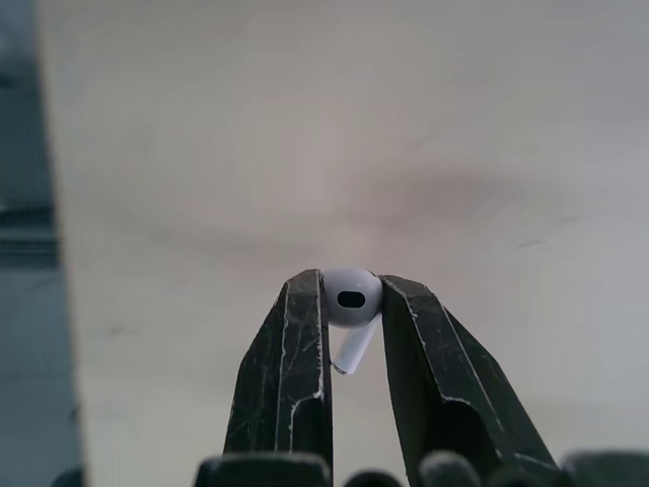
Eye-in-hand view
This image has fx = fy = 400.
**How far would I have to move to get from the spot at pixel (393, 242) to the spot at pixel (250, 410) in a straight line in cm? No need to be exact.**
~6 cm

**Please tell me the depth of the spot at pixel (250, 410) as seen from the camera. Measure in cm. No need to be exact.**
~6 cm

**distance from camera to the spot at pixel (386, 343) in cm? No need to be exact.**
~9 cm

**How far is the spot at pixel (320, 240) away from the spot at pixel (386, 343) in cm? No need to be exact.**
~3 cm

**What is the true 3D distance from the spot at pixel (602, 206) to the spot at pixel (326, 289) in cm? No need to be exact.**
~8 cm

**Guess how far the spot at pixel (393, 242) is from the lens. Measure in cm. No need to be exact.**
~11 cm

**Checking: how far is the spot at pixel (320, 240) from my camera right now in cm? No need to be exact.**
~11 cm

